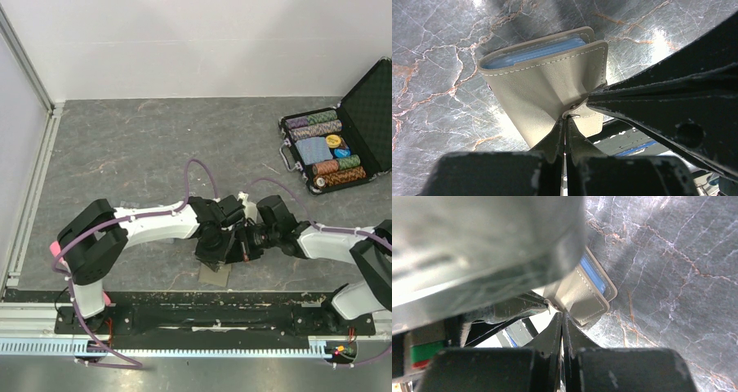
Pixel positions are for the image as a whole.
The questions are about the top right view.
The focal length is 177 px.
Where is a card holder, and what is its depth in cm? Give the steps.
Location: (543, 87)
Edge pixels: (502, 106), (599, 40)
Span in the image = sqrt((599 - 502)^2 + (106 - 40)^2) = 117 px
Real span ≈ 7.9 cm
Distance = focal length * real span / span in the image = 177 * 7.9 / 117 = 12.0 cm
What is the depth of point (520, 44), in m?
0.108
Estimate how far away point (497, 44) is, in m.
0.107
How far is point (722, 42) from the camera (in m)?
0.052
